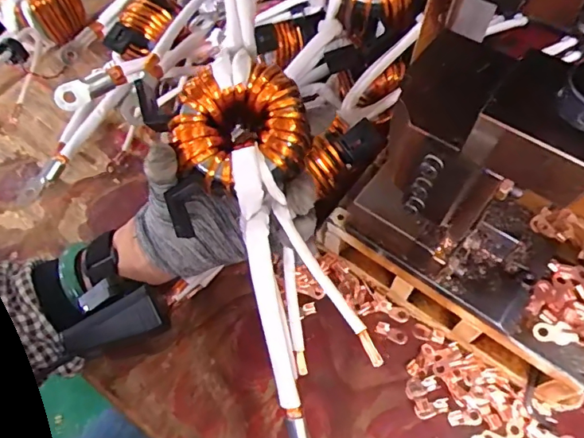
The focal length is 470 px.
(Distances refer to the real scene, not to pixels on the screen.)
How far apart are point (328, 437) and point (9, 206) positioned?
0.374 m

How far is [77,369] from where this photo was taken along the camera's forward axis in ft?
1.190

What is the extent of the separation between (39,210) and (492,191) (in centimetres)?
41.7

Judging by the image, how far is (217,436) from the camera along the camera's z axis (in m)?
0.356

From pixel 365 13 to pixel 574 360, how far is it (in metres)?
0.315

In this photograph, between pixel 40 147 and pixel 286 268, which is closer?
pixel 286 268

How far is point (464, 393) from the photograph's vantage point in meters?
0.372

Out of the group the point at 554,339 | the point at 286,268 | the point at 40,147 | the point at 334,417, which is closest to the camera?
the point at 286,268

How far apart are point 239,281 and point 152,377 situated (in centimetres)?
10.6

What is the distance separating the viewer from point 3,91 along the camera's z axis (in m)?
0.538

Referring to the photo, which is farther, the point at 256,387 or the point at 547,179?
the point at 256,387

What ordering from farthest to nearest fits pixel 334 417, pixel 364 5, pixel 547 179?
pixel 364 5 > pixel 334 417 > pixel 547 179

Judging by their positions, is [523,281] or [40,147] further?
[40,147]

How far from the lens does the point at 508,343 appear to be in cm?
33.4

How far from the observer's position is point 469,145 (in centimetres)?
22.9

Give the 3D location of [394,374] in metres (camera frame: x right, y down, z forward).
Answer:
(0.080, 0.122, 0.379)

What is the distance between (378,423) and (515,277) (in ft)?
0.484

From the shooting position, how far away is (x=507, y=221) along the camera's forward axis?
0.327 m

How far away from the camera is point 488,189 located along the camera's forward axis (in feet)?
0.801

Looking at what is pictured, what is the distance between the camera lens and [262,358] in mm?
390

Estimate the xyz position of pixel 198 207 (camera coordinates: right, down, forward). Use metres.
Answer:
(-0.066, -0.008, 0.325)

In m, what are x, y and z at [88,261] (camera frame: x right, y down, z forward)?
(-0.157, 0.033, 0.357)

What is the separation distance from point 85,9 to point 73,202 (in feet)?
1.022
